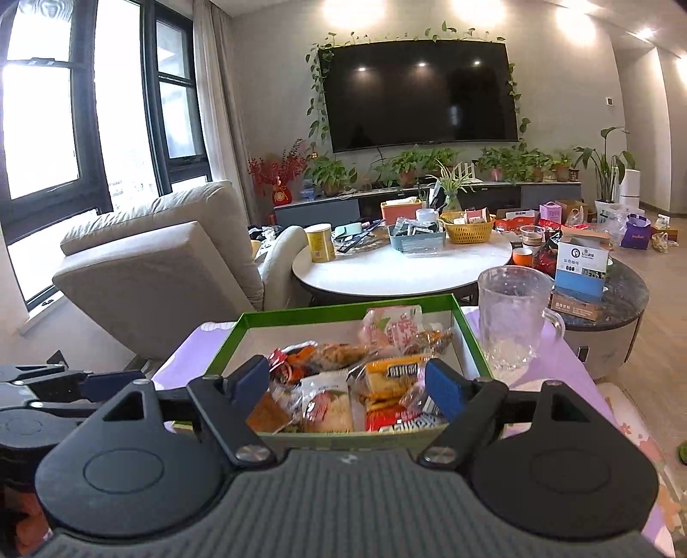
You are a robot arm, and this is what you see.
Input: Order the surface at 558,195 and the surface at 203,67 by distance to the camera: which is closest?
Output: the surface at 203,67
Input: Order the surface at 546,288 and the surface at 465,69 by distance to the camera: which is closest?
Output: the surface at 546,288
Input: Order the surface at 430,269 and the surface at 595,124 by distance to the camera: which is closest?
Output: the surface at 430,269
